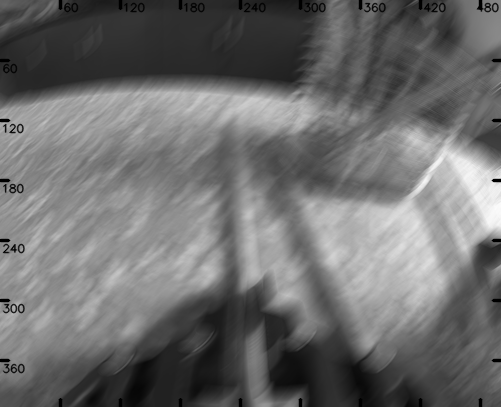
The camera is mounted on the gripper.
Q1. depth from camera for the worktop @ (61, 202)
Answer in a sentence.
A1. The camera's distance to the worktop @ (61, 202) comes out to 15.2 centimeters.

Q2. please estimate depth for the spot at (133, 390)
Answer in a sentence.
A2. Seen from the camera, the spot at (133, 390) lies at a depth of 5.6 centimeters.

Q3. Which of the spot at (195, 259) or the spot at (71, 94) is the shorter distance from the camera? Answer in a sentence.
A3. Between the spot at (195, 259) and the spot at (71, 94), the one closer to the camera is the spot at (195, 259).

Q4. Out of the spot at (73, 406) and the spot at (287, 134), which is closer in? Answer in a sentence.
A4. Between the spot at (287, 134) and the spot at (73, 406), the nearer to the camera turns out to be the spot at (73, 406).

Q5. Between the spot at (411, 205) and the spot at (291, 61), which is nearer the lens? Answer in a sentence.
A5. Between the spot at (291, 61) and the spot at (411, 205), the lens is nearest to the spot at (411, 205).

